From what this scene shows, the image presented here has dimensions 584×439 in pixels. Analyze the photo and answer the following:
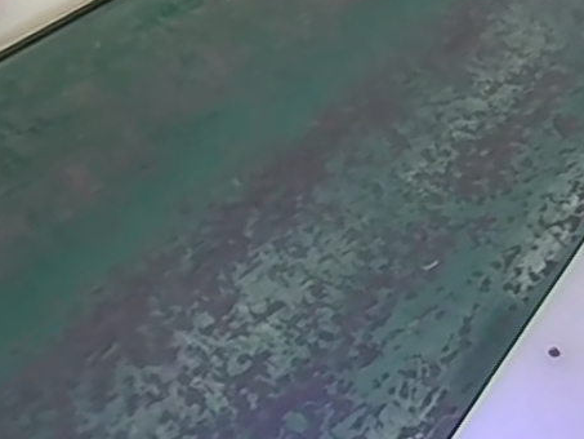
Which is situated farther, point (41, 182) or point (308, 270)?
point (41, 182)

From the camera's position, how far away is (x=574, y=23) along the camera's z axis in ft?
3.25

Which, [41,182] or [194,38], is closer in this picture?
[41,182]

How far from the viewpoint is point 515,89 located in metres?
0.90

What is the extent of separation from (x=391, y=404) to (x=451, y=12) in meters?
0.66

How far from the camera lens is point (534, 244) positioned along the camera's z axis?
697mm

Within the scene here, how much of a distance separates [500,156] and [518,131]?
0.169 ft

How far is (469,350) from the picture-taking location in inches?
24.28

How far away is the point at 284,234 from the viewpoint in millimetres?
776

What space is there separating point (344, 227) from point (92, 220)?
268 millimetres

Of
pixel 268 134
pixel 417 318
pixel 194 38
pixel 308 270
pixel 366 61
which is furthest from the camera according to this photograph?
pixel 194 38

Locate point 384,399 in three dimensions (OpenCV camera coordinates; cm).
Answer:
(7.7, 14.8, 60.4)

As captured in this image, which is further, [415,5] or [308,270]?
[415,5]

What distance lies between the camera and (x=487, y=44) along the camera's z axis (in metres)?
0.99

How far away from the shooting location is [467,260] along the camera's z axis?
0.70 metres

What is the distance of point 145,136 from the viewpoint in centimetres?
90.6

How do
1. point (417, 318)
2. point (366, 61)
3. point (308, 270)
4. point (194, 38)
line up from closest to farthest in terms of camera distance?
point (417, 318) < point (308, 270) < point (366, 61) < point (194, 38)

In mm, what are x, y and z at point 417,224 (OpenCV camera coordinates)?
(130, 5, 755)

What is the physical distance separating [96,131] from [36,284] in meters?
0.25

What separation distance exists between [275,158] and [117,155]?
0.18m

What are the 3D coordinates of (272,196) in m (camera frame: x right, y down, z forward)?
(-0.019, -0.025, 0.817)

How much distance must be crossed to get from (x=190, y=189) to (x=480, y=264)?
0.33 meters

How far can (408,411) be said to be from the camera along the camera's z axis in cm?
59.0
